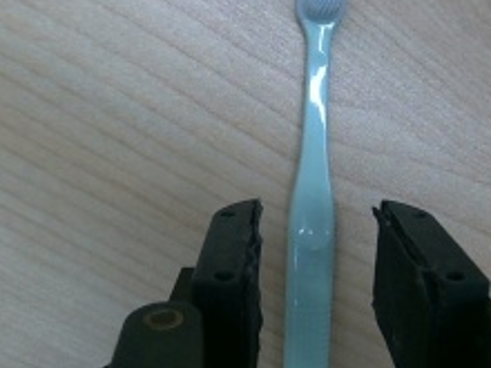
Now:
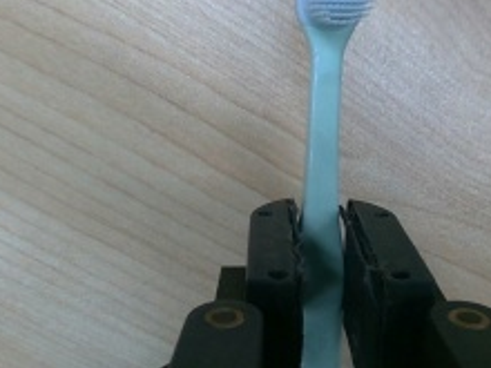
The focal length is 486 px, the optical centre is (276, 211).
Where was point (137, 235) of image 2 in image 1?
[132, 188]
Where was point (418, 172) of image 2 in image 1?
[427, 126]
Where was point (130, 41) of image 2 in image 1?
out of view
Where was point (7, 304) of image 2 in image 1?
out of view
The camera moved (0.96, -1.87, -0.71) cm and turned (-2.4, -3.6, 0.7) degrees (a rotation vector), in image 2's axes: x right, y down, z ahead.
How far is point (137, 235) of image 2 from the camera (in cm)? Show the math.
Same point in image 1: (132, 188)
Lens distortion: small
Corrected for the turn = (132, 188) rotated by (2.4, 3.6, -0.7) degrees = (164, 170)
Disparity in y = 170 - 235 = -65 px
Pixels from centre = 170 - 211 = -41 px
Depth = (focal length * move down - pixels from centre * move ahead) / disparity = (486 * (-1.87) - (-41) * (-0.71)) / (-65) = (-908.82 - 29.11) / (-65) = -937.93 / (-65) = 14.4 cm
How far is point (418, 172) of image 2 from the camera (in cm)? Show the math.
Same point in image 1: (427, 126)
Lens distortion: small
Corrected for the turn = (427, 126) rotated by (2.4, 3.6, -0.7) degrees = (461, 101)
Disparity in y = 101 - 172 = -71 px
Pixels from centre = 101 - 211 = -110 px
Depth = (focal length * move down - pixels from centre * move ahead) / disparity = (486 * (-1.87) - (-110) * (-0.71)) / (-71) = (-908.82 - 78.1) / (-71) = -986.92 / (-71) = 13.9 cm
